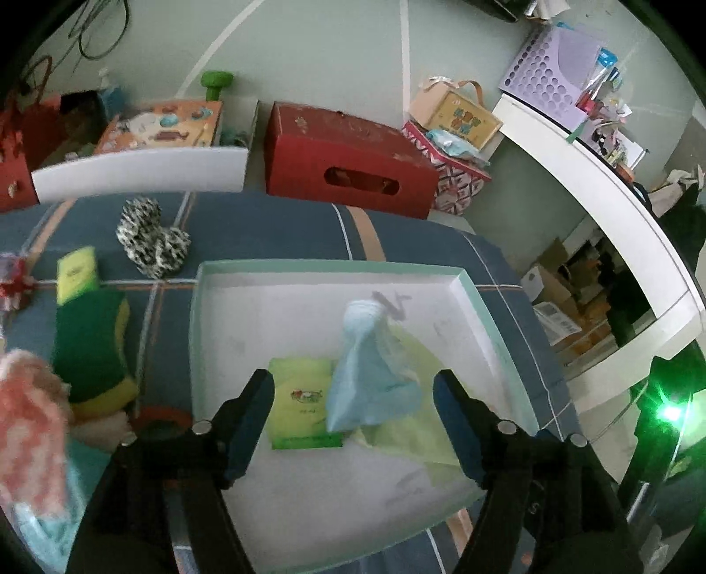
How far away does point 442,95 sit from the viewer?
0.46m

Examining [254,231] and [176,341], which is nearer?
[176,341]

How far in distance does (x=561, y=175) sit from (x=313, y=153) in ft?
1.73

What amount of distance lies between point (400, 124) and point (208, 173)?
1.790 ft

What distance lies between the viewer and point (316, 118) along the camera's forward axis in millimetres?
456

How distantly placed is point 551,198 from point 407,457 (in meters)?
1.39

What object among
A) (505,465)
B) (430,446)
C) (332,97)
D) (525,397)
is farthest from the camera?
(332,97)

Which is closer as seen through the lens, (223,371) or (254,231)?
(223,371)

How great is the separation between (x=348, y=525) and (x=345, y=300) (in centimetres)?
20.0

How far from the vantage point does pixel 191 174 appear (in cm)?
30.0

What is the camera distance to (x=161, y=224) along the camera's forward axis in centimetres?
23.7

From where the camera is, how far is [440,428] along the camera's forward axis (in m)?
0.21

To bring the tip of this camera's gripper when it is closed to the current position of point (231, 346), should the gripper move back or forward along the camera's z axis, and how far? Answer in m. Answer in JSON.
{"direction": "forward", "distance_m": 0.065}

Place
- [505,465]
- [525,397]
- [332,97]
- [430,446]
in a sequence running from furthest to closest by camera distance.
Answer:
[332,97] → [525,397] → [430,446] → [505,465]

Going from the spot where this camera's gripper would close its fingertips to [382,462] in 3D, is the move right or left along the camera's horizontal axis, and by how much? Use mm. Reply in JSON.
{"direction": "right", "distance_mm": 25}

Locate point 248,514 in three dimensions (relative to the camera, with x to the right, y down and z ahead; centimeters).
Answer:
(-6.9, 14.0, 13.0)

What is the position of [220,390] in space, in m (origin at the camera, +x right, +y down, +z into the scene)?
(-0.095, 0.063, 0.174)

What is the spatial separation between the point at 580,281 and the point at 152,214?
6.510 ft

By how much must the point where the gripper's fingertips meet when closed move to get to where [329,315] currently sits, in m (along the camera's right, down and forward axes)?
(-0.019, -0.024, 0.117)

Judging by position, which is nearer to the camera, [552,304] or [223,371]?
[223,371]

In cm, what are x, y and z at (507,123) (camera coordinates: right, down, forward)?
(41.4, -47.9, 51.2)

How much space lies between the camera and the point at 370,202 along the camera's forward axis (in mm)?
483

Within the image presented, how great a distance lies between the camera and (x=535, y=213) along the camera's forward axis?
1.05 m

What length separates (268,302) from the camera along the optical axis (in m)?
0.23

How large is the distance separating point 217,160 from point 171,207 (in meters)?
0.10

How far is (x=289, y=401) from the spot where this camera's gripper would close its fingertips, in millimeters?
62

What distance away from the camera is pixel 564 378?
0.32m
